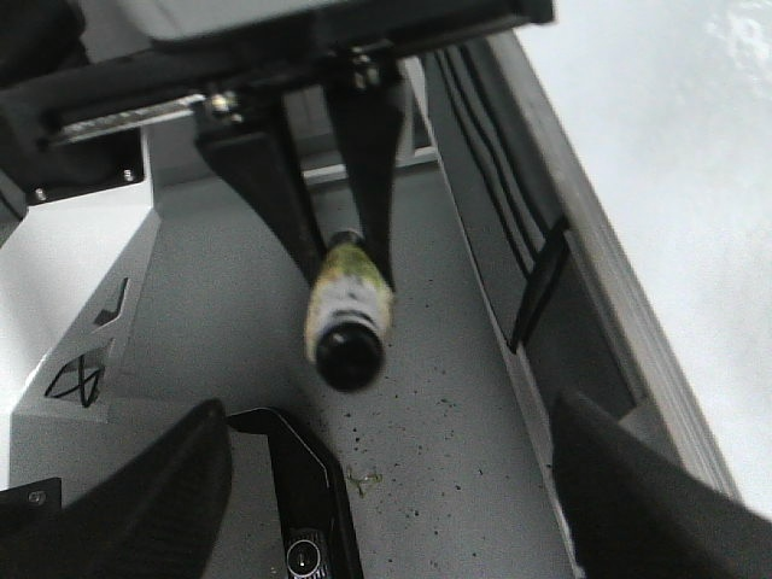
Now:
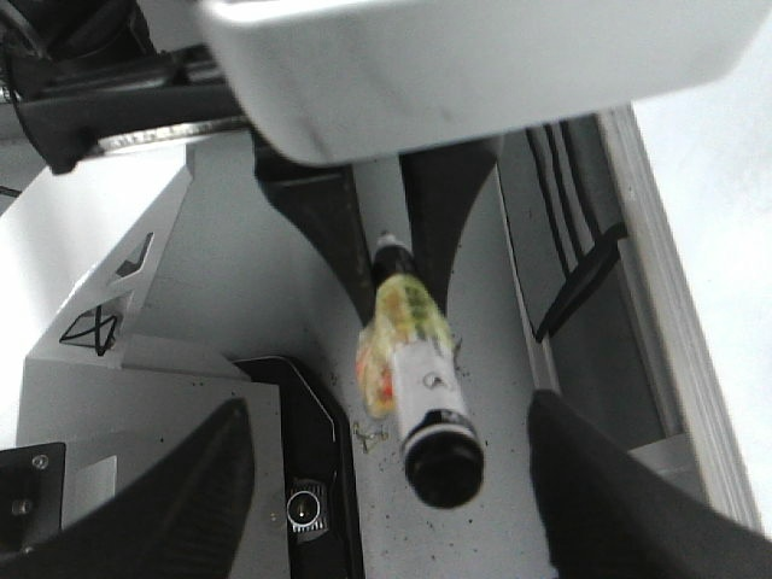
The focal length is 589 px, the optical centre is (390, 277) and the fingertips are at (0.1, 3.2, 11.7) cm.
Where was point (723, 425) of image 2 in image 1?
[678, 378]
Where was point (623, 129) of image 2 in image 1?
[543, 119]
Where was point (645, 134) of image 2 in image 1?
[561, 117]
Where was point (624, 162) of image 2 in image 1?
[549, 146]
